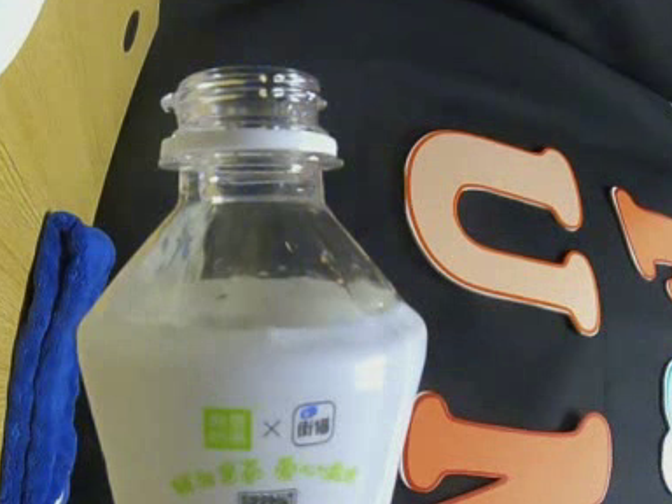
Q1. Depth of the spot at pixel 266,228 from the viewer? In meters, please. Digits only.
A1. 0.087

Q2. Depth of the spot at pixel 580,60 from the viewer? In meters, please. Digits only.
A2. 0.975

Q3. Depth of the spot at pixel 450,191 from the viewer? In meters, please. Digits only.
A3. 0.709

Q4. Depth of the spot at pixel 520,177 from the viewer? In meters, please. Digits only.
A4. 0.769

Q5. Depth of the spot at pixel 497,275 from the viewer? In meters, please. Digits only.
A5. 0.684

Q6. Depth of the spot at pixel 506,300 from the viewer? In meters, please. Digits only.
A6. 0.673

